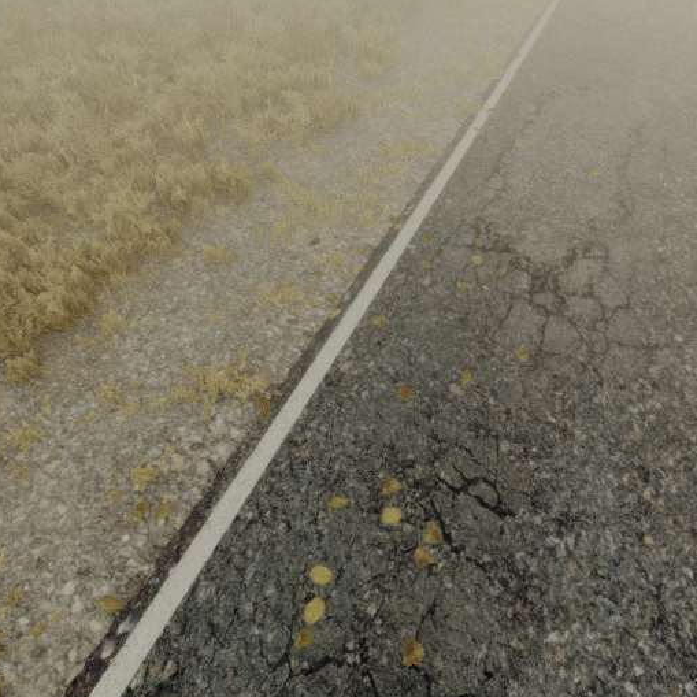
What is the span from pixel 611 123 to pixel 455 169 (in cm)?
332

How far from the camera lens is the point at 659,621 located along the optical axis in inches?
113

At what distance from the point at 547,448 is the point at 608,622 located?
1.23 metres

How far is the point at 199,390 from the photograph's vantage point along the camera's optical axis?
4.03 meters

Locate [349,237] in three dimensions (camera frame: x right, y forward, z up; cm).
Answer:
(4, 530, 136)

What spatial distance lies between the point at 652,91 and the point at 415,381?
8376 millimetres

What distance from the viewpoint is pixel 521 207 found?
18.2 ft

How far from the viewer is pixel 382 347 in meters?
4.18

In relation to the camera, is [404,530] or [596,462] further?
[596,462]

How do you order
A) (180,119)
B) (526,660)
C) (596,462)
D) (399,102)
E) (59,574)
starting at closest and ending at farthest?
(526,660) → (59,574) → (596,462) → (180,119) → (399,102)

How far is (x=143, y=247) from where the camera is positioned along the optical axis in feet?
16.2

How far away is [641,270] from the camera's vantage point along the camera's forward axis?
490 centimetres

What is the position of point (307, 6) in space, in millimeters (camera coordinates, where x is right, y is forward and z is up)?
(-873, 9515, 7539)

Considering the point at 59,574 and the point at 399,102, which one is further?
the point at 399,102

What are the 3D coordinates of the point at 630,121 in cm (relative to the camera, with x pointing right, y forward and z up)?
(486, 709, 391)

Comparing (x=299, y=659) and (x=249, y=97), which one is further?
(x=249, y=97)

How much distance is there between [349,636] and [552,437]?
2177mm

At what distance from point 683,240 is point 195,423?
611 centimetres

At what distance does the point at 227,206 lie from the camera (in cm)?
553

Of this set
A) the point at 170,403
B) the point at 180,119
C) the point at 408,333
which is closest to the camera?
the point at 170,403

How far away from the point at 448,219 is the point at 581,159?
8.99ft

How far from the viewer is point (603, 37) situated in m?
9.45

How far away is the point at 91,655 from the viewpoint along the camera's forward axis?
2885 millimetres
